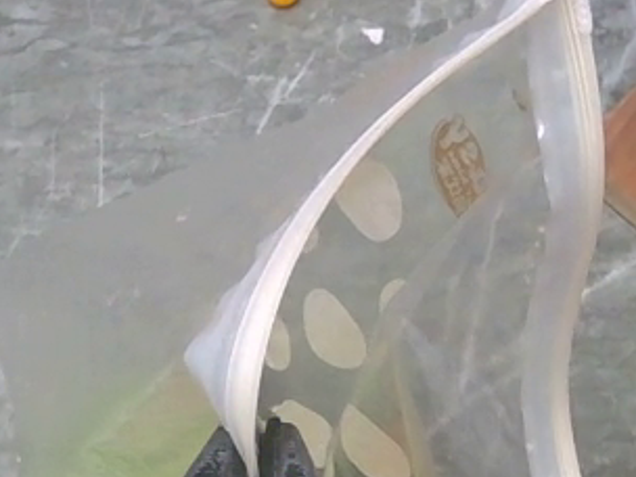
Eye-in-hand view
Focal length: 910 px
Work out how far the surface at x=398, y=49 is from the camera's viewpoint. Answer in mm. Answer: 485 mm
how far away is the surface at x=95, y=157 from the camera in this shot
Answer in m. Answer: 0.438 m
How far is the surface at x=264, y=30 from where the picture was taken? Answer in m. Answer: 0.482 m
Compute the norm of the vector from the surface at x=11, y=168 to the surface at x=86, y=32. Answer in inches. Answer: 3.4 in
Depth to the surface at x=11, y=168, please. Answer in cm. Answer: 43.1 cm
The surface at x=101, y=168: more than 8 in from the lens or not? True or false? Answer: True
